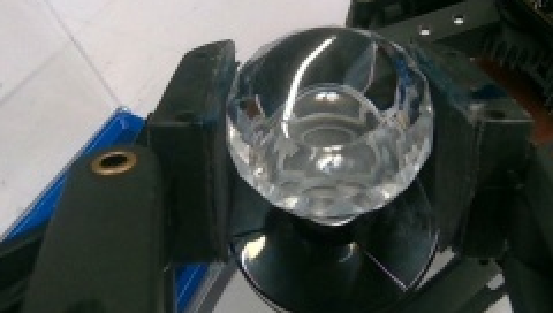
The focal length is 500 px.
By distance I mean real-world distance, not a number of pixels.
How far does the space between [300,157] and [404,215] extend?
0.037 m

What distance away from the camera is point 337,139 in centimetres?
8.5

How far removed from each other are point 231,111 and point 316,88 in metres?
0.016

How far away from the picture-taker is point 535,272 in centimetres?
7.5

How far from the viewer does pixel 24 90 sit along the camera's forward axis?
0.765ft

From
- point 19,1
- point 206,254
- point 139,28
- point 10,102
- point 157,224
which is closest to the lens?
point 157,224

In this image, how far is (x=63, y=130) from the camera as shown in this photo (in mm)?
269

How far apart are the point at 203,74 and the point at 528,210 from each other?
0.200ft

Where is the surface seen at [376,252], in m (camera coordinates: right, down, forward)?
(0.023, 0.022, 0.116)

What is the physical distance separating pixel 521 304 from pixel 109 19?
310 millimetres

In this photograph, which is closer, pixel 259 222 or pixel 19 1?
pixel 259 222

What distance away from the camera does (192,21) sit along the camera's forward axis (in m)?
0.327

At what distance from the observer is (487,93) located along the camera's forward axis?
8.5cm

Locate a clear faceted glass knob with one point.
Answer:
[330, 120]

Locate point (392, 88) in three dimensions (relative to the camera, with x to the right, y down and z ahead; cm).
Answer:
(2.0, -1.2, 8.6)

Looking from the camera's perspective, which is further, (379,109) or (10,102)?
(10,102)

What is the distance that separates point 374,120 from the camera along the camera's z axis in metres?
0.086

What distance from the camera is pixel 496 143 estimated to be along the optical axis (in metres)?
0.078
